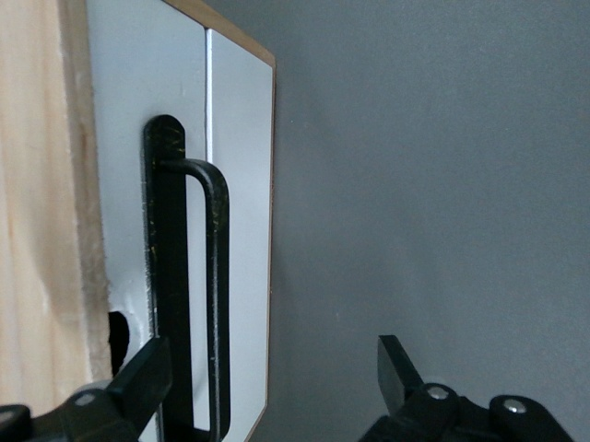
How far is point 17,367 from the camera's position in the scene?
15.9 cm

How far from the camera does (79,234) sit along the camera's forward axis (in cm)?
13.6

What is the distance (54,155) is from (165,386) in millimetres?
100

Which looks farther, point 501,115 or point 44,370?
point 501,115

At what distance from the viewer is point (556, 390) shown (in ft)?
0.960

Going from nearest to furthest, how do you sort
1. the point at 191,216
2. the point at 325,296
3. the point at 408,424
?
the point at 408,424, the point at 191,216, the point at 325,296

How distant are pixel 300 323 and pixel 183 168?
22.6 centimetres

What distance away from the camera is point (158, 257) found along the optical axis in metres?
0.178

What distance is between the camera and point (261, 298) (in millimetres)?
327

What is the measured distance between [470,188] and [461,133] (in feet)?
0.143

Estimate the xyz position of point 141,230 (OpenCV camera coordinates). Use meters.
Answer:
(-0.074, 0.003, 0.169)

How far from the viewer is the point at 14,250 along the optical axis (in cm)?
14.6

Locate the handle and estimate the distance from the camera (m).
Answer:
(217, 295), 0.178 m

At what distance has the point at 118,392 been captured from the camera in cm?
11.4

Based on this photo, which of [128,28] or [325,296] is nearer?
[128,28]

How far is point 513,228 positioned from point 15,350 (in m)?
0.325

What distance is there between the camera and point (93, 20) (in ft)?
0.433

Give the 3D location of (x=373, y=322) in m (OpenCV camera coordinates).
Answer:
(0.070, 0.090, 0.329)
